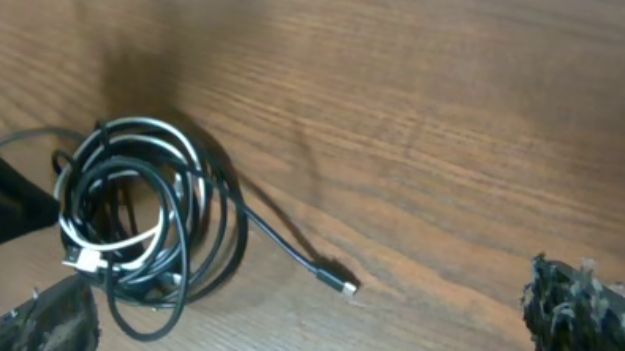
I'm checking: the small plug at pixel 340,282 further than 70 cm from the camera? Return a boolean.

False

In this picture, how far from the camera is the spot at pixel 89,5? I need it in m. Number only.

0.465

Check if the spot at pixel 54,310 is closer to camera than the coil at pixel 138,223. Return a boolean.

True

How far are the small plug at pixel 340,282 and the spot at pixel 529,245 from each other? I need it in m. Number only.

0.111

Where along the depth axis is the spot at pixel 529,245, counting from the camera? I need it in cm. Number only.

30.0

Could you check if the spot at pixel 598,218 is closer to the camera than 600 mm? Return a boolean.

True

